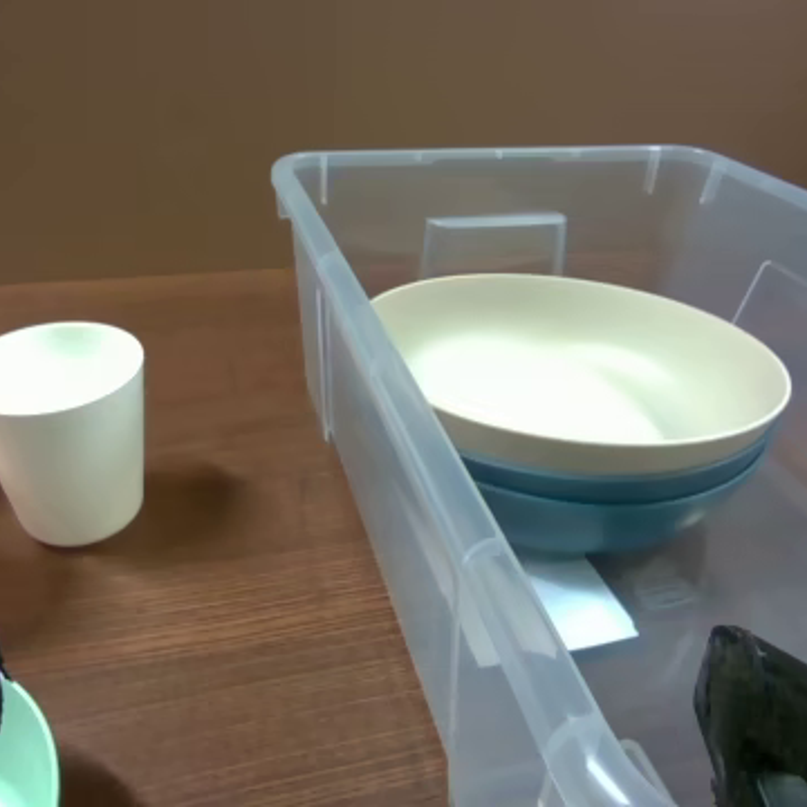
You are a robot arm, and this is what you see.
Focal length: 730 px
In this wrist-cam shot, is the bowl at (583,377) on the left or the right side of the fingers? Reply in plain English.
It's right for the bowl at (583,377).

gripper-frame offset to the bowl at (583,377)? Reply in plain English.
You'd move 0.127 m right, 0.091 m down and 0.297 m forward.

